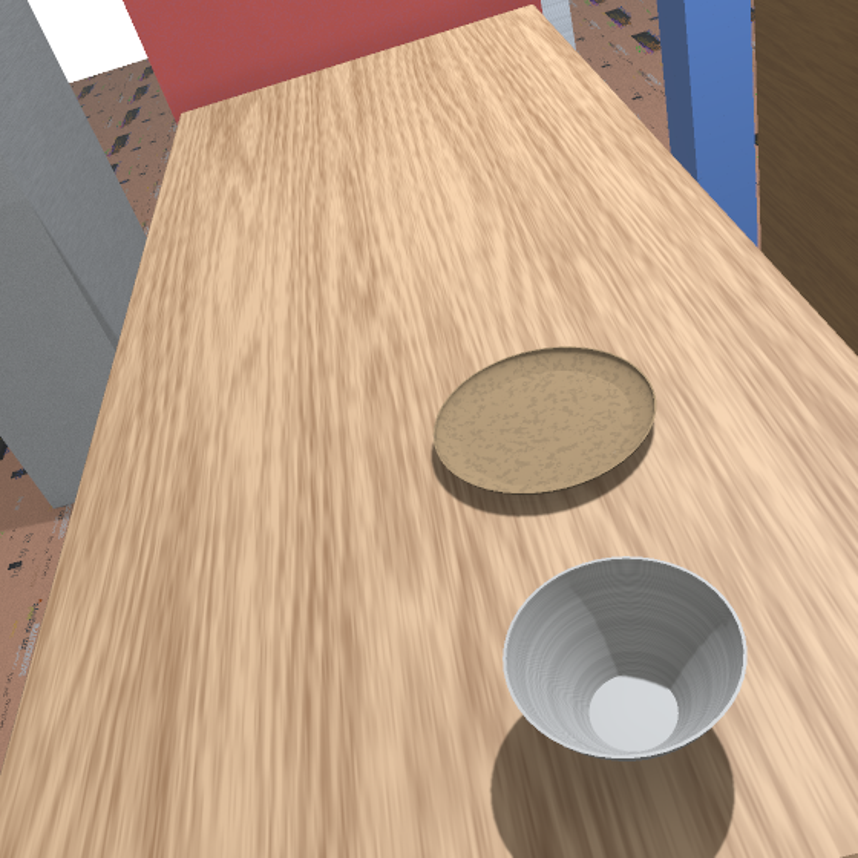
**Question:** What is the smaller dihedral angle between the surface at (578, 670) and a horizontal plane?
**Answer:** 56 degrees

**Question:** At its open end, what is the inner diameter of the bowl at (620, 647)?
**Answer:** 3.8 inches

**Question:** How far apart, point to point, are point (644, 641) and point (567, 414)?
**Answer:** 7.4 inches

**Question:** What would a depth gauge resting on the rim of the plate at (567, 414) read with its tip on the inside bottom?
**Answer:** 0.3 inches

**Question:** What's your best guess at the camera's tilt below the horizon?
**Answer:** 38 degrees

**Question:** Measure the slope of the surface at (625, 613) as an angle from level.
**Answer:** 58 degrees

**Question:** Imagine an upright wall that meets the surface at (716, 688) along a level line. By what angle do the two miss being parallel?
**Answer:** 32 degrees

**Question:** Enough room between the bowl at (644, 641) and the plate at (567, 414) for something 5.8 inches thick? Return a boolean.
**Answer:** false

